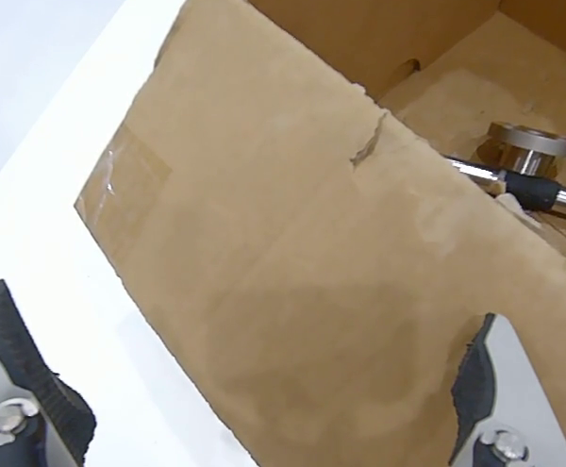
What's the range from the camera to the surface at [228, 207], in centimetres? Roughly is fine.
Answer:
14 centimetres.
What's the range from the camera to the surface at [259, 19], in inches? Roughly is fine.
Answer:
6 inches.
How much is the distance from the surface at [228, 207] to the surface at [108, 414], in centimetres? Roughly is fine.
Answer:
19 centimetres.
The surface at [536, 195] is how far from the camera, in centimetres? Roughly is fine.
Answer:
28 centimetres.
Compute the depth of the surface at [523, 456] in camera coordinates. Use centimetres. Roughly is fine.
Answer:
7 centimetres.
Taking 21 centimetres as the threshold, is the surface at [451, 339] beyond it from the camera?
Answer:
Nope.
